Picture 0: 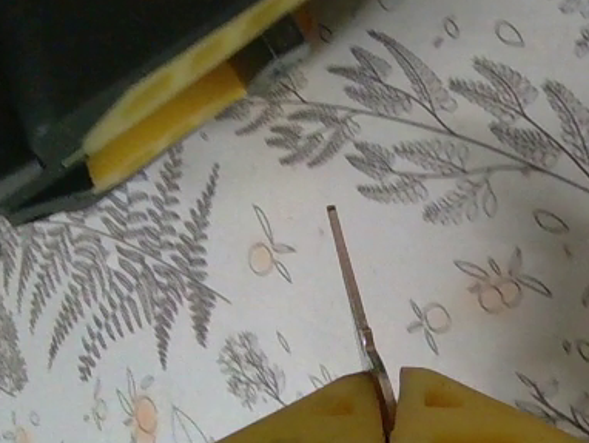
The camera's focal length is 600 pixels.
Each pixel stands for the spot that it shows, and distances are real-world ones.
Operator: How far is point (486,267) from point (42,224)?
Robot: approx. 17.9cm
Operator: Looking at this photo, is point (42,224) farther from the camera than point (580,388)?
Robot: yes
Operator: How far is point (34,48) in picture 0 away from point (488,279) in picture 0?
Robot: approx. 8.4cm
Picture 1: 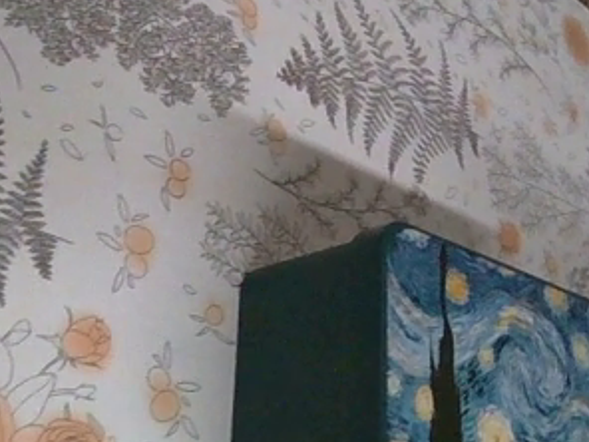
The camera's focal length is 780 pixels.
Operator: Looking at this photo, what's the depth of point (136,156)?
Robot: approx. 29.4cm
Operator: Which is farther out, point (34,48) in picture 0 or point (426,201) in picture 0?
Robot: point (426,201) in picture 0
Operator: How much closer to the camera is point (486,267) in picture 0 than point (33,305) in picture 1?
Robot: 13.5cm
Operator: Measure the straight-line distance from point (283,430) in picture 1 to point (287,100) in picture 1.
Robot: approx. 15.9cm
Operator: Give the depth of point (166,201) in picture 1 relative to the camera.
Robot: approx. 29.9cm
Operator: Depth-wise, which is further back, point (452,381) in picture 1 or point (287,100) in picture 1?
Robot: point (287,100) in picture 1
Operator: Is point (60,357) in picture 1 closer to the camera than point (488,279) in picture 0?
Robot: no
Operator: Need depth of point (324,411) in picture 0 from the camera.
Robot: approx. 8.0cm
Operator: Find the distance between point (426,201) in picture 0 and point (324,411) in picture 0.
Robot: approx. 5.6cm
